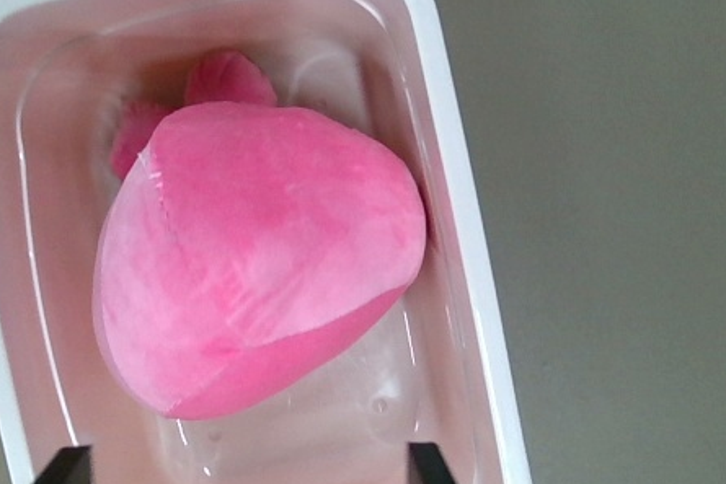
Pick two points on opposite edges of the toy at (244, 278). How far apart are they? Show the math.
Real span ≈ 15.7 cm
Edges: (175, 418), (325, 118)
Span in pixels = √((325 - 175)² + (418 - 118)²) = 335 px
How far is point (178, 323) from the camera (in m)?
0.263
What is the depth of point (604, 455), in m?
0.415
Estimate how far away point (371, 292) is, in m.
0.286
